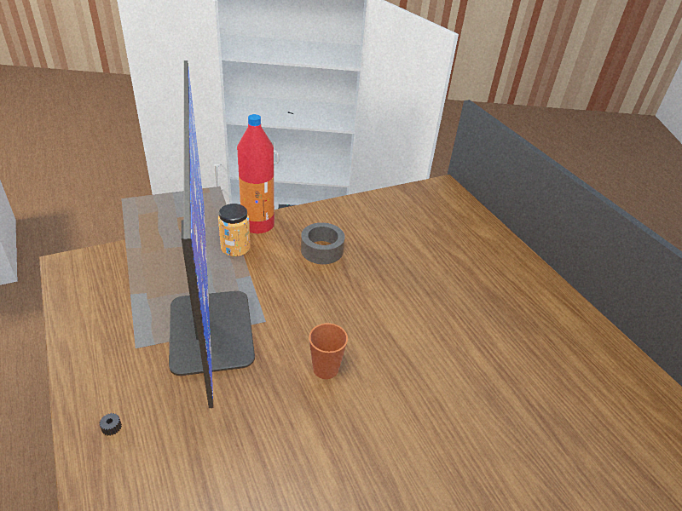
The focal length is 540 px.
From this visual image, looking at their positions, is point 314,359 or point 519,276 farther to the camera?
point 519,276

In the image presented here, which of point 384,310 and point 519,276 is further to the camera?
point 519,276

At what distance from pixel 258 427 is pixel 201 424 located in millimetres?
104

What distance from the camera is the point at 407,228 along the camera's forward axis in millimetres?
1503

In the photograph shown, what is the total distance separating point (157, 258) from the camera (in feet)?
4.381

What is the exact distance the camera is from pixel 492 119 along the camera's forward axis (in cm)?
150.6

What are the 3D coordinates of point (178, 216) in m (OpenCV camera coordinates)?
(-0.438, -0.105, 1.469)

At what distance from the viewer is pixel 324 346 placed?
111.1 centimetres

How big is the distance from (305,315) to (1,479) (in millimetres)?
1335

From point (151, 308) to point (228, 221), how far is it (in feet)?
0.870

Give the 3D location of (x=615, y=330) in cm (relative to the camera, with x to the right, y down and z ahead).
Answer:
(63.2, 17.4, 125.8)

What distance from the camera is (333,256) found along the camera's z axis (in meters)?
1.358

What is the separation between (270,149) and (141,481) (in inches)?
30.17

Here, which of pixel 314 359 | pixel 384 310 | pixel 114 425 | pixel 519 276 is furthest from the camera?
pixel 519 276

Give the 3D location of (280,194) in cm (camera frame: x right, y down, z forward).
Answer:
(-29.7, -30.1, 268.9)

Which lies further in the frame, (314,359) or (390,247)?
(390,247)

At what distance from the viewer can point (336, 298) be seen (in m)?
1.274

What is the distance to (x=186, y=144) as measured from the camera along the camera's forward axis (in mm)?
821

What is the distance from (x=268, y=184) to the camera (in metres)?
1.359

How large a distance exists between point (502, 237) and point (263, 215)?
654 millimetres

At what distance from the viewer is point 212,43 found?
5.822ft

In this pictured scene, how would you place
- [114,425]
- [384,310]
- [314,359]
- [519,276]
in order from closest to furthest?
1. [114,425]
2. [314,359]
3. [384,310]
4. [519,276]

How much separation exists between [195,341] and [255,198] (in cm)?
40.9
